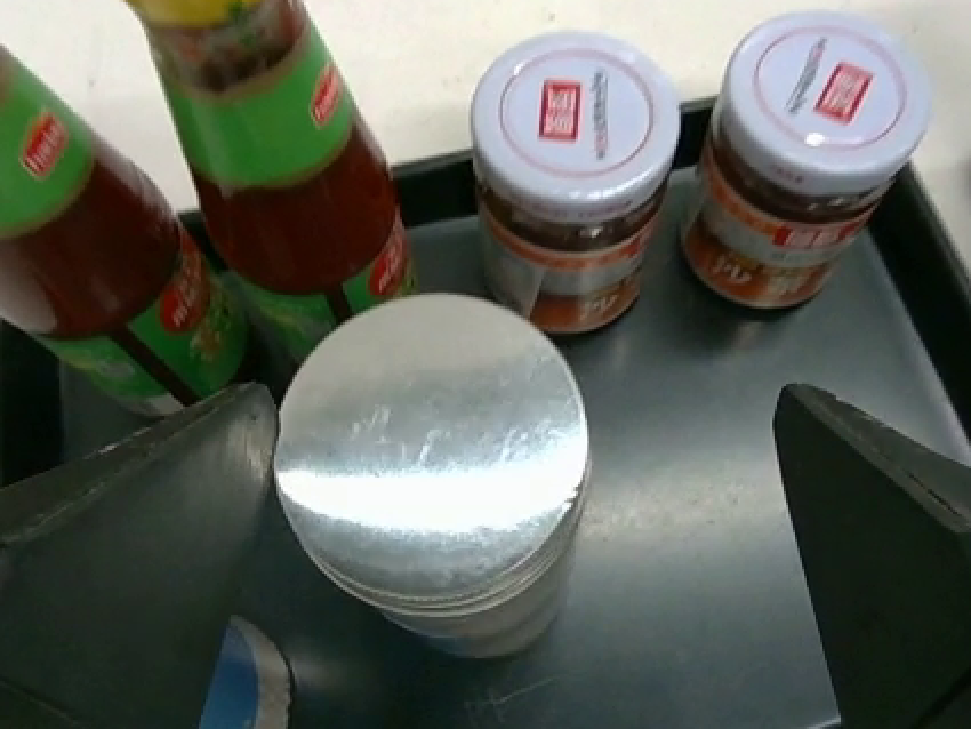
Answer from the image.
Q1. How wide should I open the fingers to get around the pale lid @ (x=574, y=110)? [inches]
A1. 2.4 in or so.

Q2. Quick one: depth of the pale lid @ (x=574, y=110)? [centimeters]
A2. 25.9 cm.

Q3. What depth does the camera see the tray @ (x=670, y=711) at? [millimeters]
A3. Its depth is about 279 mm.

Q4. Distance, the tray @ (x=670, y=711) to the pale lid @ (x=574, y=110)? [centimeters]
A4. About 18.8 cm, straight-line.

